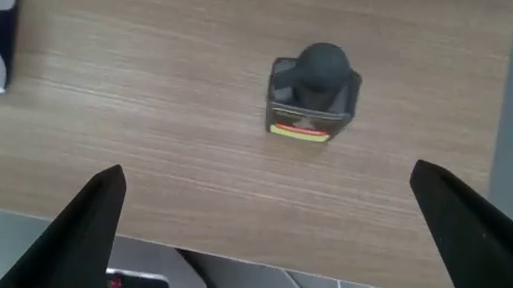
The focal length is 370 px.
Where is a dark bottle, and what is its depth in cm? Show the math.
Pixel: (313, 94)
Opposite edges: (268, 82), (357, 99)
Span in the image = sqrt((357 - 268)^2 + (99 - 82)^2) = 91 px
Actual span ≈ 6.1 cm
Distance = focal length * actual span / span in the image = 370 * 6.1 / 91 = 24.8 cm
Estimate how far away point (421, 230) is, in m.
0.348
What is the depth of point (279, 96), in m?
0.253
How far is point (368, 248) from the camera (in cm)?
34.9
